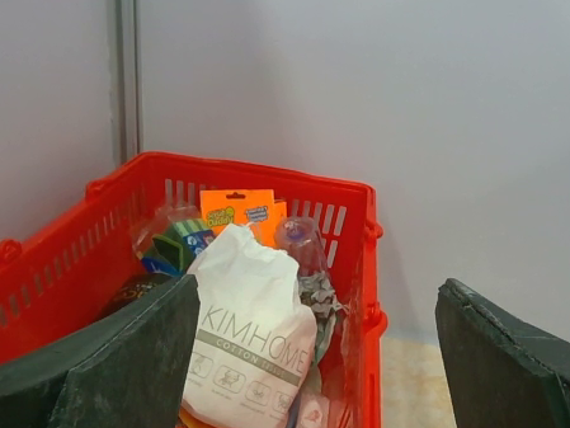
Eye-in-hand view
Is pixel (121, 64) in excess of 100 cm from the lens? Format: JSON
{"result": false}
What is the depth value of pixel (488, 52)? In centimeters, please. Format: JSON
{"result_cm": 58.0}
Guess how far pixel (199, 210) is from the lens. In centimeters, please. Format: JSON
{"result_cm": 65.4}
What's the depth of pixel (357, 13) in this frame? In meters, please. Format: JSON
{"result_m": 0.590}
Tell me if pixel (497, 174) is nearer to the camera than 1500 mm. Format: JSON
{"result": true}
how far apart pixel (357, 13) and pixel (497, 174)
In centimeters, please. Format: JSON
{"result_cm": 27.2}
